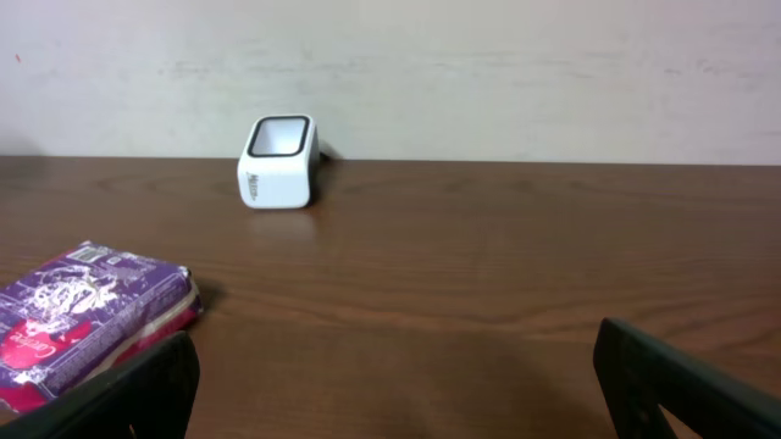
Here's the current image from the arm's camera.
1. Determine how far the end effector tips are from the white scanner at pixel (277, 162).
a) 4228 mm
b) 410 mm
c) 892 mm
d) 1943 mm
b) 410 mm
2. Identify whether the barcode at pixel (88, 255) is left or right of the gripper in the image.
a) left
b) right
a) left
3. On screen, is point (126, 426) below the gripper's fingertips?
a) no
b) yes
b) yes
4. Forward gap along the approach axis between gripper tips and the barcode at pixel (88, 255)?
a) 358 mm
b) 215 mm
b) 215 mm
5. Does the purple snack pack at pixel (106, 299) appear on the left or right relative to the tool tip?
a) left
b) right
a) left
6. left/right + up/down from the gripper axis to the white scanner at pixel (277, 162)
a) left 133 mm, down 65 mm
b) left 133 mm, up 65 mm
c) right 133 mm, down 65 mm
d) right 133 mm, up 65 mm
a) left 133 mm, down 65 mm
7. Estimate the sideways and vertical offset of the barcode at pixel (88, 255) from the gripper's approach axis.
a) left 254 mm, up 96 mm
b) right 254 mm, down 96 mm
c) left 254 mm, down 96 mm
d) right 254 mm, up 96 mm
c) left 254 mm, down 96 mm
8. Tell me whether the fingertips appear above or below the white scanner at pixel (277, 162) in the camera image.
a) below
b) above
a) below
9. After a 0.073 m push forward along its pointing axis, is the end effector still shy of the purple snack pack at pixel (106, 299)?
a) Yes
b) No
a) Yes
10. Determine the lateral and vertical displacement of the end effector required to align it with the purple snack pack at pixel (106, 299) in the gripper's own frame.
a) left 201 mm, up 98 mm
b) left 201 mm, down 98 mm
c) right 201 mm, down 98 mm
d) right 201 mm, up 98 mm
b) left 201 mm, down 98 mm
